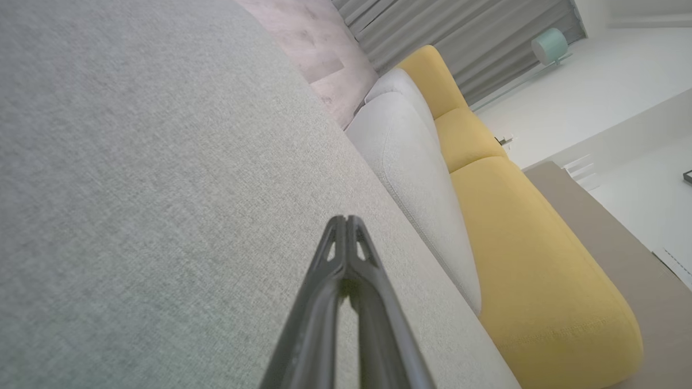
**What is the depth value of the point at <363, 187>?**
The camera is 349 millimeters from the point at <363, 187>.

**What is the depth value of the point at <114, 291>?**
The camera is 107 millimeters from the point at <114, 291>.

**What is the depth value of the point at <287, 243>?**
The camera is 192 millimeters from the point at <287, 243>.

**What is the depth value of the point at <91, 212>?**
The camera is 113 millimeters from the point at <91, 212>.

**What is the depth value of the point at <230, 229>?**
The camera is 162 millimeters from the point at <230, 229>.

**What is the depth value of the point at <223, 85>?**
The camera is 225 millimeters from the point at <223, 85>.

